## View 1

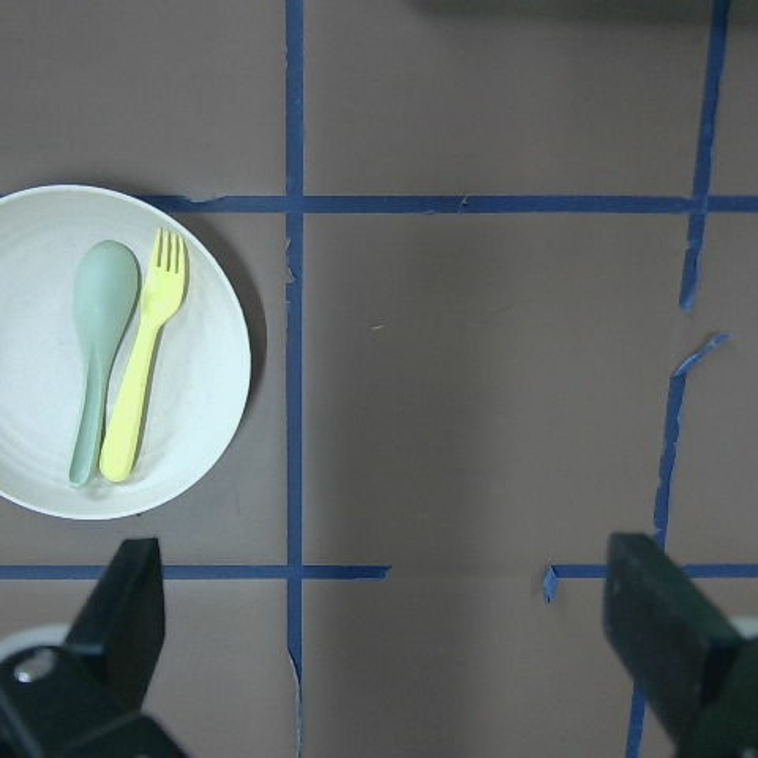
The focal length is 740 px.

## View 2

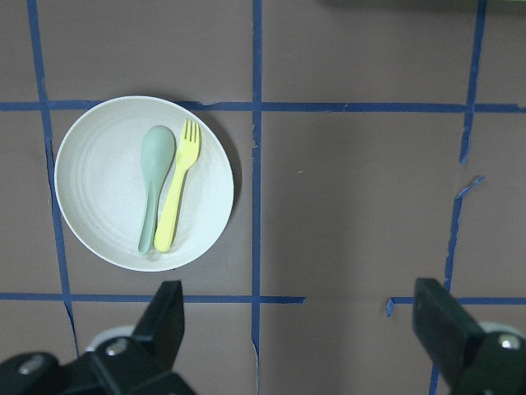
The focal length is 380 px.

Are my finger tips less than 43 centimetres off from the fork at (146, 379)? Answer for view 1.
yep
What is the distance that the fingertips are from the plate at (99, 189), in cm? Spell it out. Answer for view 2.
thirty-six centimetres
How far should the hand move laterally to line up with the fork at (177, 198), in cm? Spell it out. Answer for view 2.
left by twelve centimetres
